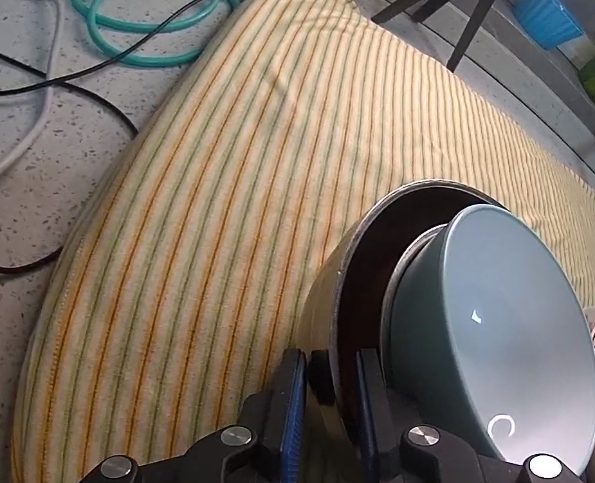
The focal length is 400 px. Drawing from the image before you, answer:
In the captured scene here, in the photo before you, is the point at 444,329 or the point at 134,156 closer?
the point at 444,329

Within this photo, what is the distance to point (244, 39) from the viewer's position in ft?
0.772

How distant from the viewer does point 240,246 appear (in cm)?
18.7

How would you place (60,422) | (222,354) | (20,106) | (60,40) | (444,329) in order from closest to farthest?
(444,329), (60,422), (222,354), (20,106), (60,40)

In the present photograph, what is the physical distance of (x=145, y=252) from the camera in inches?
6.52

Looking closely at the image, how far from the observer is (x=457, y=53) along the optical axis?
0.399 metres

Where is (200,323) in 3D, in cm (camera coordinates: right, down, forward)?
(-4.2, 3.5, 16.5)

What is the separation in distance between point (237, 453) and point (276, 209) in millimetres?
144

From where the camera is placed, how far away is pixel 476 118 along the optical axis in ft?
1.124

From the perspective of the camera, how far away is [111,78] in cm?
22.4

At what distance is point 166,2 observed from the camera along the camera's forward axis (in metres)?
0.273

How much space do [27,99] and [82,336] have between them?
15.9 cm

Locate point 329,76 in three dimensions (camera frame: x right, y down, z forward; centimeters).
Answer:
(2.0, -11.7, 26.3)

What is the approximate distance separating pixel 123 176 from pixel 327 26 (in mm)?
212

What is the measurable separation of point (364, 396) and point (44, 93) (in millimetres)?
239

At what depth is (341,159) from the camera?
0.780 ft

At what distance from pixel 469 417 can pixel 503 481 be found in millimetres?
27

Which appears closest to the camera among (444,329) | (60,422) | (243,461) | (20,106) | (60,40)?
(243,461)

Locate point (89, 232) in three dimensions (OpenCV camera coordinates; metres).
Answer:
(-0.092, -0.005, 0.159)

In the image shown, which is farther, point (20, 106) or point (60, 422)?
point (20, 106)

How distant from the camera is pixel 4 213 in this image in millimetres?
166

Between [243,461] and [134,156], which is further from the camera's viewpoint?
[134,156]
